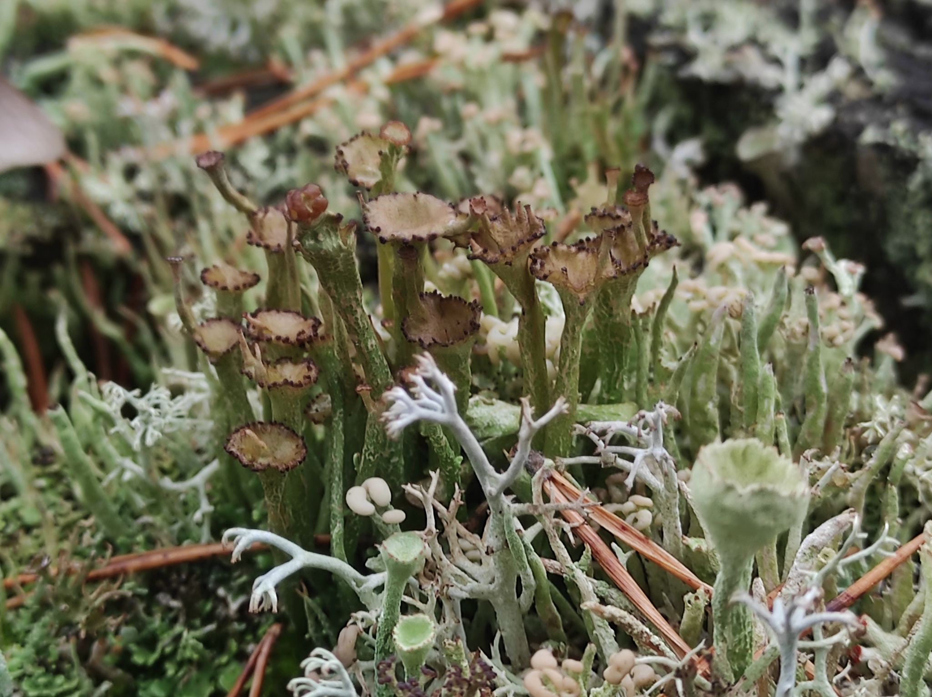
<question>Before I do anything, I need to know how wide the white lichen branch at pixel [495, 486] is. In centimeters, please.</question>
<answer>1.3 cm</answer>
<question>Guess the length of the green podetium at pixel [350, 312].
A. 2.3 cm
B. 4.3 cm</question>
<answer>A. 2.3 cm</answer>
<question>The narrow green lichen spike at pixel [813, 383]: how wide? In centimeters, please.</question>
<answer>0.2 cm</answer>
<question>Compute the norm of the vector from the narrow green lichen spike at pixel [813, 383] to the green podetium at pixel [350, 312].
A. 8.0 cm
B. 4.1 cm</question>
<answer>B. 4.1 cm</answer>
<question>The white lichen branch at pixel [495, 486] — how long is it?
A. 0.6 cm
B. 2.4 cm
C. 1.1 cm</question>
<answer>B. 2.4 cm</answer>
